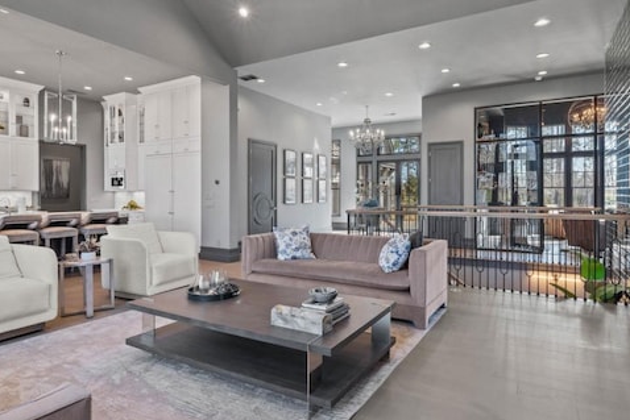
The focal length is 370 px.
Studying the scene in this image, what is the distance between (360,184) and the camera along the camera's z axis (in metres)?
12.4

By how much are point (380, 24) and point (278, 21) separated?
1.65 meters

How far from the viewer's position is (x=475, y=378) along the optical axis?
249 cm

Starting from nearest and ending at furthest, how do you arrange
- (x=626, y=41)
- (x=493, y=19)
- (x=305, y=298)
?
(x=305, y=298)
(x=626, y=41)
(x=493, y=19)

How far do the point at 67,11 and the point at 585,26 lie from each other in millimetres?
6800

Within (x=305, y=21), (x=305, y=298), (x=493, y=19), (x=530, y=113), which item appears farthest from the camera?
(x=530, y=113)

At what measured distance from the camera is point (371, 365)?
2436mm

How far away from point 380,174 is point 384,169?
217 mm

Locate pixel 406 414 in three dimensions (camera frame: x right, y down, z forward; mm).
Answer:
(526, 1155, 2115)

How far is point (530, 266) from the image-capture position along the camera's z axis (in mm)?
6208

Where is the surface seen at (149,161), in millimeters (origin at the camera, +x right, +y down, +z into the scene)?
(-3432, -1037, 7920)

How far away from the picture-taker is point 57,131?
600 cm

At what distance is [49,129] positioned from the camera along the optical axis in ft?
26.4

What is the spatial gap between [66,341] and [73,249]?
344cm

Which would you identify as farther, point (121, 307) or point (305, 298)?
point (121, 307)

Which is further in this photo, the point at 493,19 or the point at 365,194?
the point at 365,194

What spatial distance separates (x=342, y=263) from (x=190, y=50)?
458 centimetres

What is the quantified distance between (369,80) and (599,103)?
437 cm

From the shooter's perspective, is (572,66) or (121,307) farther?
(572,66)

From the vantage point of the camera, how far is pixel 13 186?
7.47 m

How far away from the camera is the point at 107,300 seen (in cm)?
445

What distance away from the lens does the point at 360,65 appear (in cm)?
646

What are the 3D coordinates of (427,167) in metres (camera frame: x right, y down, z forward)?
(2.65, -1.00, 8.47)
